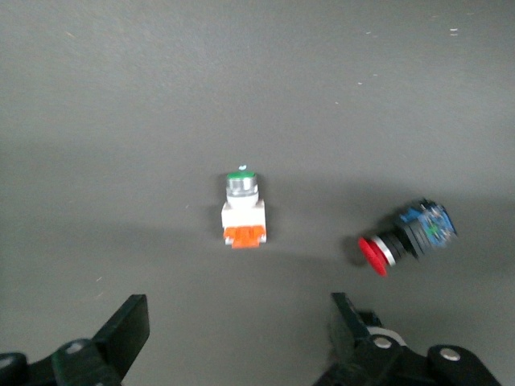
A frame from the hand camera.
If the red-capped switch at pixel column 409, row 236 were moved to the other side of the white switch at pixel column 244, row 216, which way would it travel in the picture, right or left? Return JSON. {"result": "left"}
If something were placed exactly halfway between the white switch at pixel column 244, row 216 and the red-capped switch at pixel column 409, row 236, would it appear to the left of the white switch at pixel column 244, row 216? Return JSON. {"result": "no"}
